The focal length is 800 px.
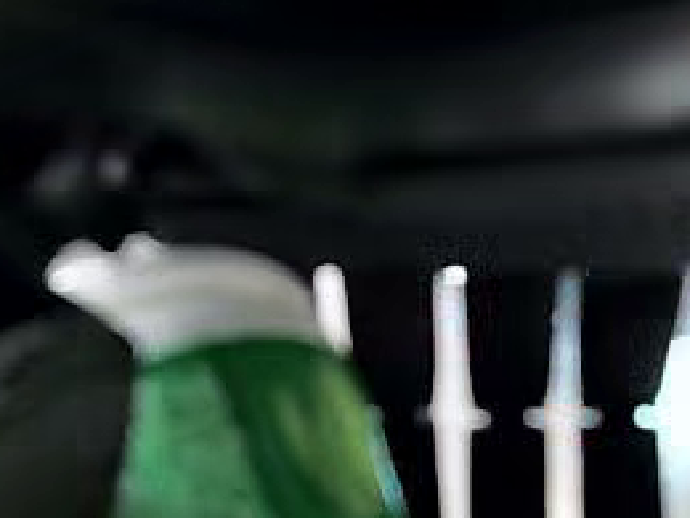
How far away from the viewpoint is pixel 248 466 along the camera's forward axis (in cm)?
9.2

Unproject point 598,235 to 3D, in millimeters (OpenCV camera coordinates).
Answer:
(21, -2, 66)

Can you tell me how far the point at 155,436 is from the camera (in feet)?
0.305

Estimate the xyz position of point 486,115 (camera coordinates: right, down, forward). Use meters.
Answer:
(0.010, -0.009, 0.056)

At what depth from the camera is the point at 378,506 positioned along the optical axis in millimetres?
93

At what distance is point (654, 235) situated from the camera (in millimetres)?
65

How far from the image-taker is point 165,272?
0.307 feet

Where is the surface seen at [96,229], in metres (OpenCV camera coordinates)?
(-0.019, -0.002, 0.070)

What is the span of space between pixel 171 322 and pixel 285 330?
1.2 centimetres

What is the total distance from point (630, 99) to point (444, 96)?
0.49 inches

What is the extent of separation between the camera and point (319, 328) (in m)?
0.099

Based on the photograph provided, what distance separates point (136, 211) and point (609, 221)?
37mm

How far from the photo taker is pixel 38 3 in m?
0.057

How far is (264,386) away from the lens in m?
0.094

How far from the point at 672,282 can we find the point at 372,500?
4.6 centimetres

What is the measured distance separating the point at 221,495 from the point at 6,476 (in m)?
0.029

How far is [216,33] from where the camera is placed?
2.21 inches

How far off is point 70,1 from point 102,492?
0.042 metres
